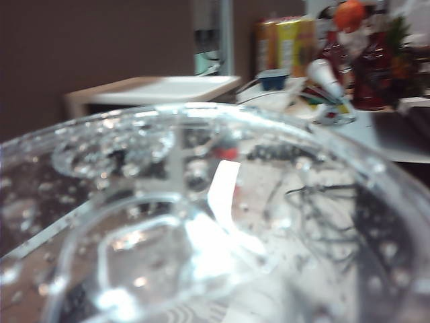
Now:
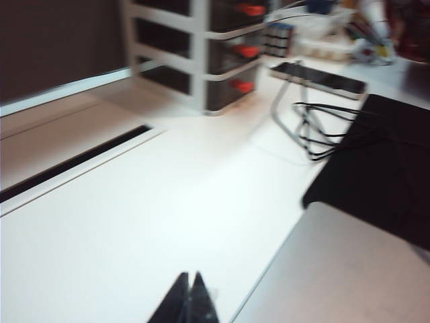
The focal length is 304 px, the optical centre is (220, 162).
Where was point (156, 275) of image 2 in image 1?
out of view
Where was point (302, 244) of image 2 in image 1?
out of view
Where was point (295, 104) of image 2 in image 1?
[287, 194]
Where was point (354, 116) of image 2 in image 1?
[353, 190]
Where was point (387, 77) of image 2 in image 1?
[358, 133]
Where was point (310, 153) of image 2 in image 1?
[335, 262]
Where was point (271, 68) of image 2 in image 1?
[247, 154]
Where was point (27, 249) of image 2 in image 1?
out of view
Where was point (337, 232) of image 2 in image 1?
out of view
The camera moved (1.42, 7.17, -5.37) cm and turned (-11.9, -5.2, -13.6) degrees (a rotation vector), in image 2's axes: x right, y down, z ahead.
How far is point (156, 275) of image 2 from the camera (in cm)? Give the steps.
Same point in image 1: out of view, so can't triangulate
Depth by eye ≈ 21.3 cm
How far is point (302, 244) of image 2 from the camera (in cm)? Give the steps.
Same point in image 1: out of view, so can't triangulate
Depth by eye ≈ 22.5 cm
